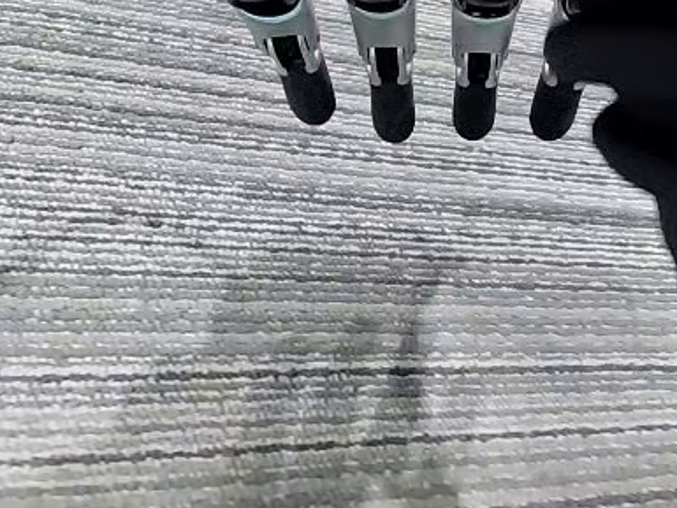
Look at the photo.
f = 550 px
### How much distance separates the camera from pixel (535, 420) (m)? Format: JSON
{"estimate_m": 0.216}

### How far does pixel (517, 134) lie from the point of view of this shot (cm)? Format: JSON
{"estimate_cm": 29.3}

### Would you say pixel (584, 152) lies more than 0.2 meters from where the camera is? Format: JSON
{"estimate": true}

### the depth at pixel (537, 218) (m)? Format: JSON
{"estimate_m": 0.267}

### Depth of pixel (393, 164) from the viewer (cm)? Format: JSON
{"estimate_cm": 27.0}

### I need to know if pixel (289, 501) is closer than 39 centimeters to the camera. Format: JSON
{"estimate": true}

